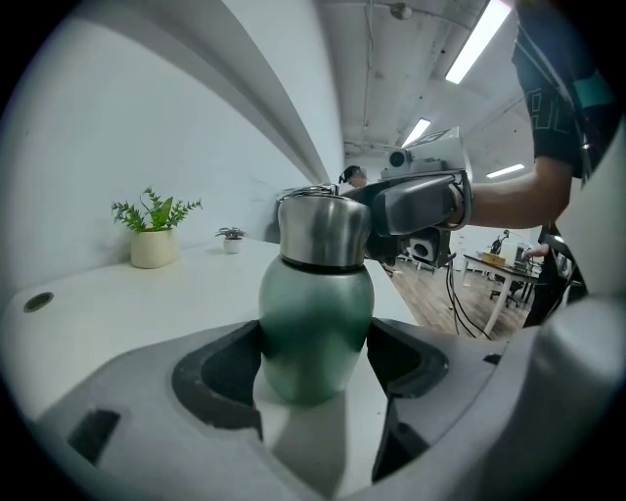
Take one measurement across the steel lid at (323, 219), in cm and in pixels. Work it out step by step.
Physical size ≈ 3.1 cm
Edges: (319, 266), (326, 193)
Size in the image = sqrt((326 - 319)^2 + (266 - 193)^2) = 73 px
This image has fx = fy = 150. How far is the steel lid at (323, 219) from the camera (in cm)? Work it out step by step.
Depth = focal length * physical size / size in the image = 150 * 3.1 / 73 = 6.4 cm
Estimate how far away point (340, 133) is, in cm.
251.1
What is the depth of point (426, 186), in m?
0.069
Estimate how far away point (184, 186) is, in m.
0.359
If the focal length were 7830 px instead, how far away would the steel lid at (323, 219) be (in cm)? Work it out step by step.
Depth = focal length * physical size / size in the image = 7830 * 3.1 / 73 = 332.5 cm
